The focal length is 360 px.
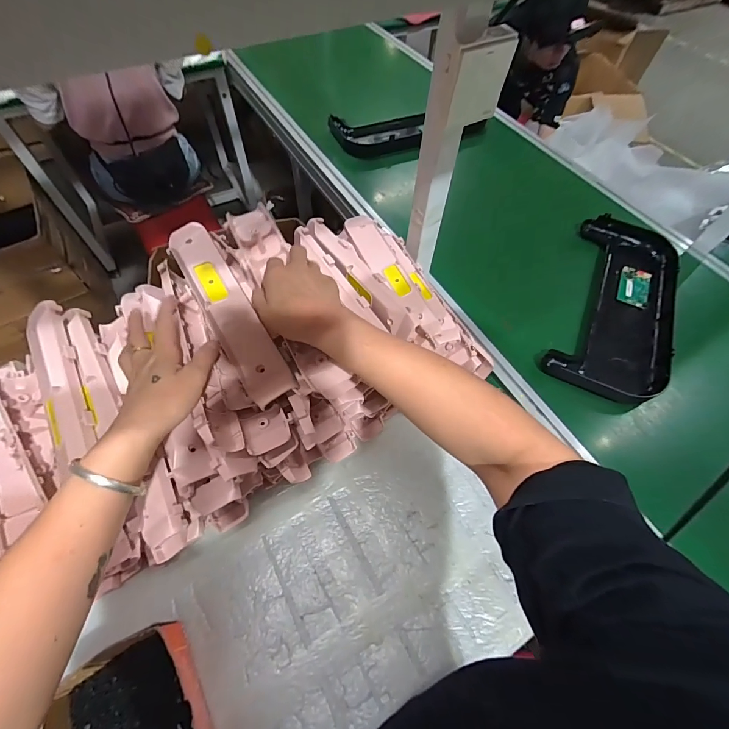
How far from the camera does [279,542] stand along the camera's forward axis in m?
0.526

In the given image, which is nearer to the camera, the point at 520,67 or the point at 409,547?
the point at 409,547

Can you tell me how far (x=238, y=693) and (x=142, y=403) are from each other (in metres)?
0.395

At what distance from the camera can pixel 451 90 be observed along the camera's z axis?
0.409 meters

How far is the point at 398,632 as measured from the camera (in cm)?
47.7

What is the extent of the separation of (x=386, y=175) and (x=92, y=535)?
1.076 m

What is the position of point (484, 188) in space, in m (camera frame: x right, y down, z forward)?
(0.383, -0.564, 1.153)

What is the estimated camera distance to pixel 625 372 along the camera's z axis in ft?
2.269

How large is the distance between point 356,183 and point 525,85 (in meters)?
0.902

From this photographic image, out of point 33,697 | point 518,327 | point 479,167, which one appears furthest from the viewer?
point 479,167

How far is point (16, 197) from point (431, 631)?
2.200m

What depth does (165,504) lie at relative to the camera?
0.373 metres

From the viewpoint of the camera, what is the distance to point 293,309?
332mm

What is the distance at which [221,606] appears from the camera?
483 millimetres

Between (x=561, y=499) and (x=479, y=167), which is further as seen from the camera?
(x=479, y=167)

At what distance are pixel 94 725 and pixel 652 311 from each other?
3.640 ft

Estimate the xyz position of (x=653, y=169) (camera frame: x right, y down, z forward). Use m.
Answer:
(0.962, -0.649, 1.202)

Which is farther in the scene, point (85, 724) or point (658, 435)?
point (658, 435)

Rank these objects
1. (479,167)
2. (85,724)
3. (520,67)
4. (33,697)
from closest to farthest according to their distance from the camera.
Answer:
(33,697) → (85,724) → (479,167) → (520,67)

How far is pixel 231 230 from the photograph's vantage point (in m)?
0.458

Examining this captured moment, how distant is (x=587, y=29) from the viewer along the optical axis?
106.9 cm

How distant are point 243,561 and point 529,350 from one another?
2.249 feet

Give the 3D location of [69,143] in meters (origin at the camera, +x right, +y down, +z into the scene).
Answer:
(-1.422, -1.064, 1.737)
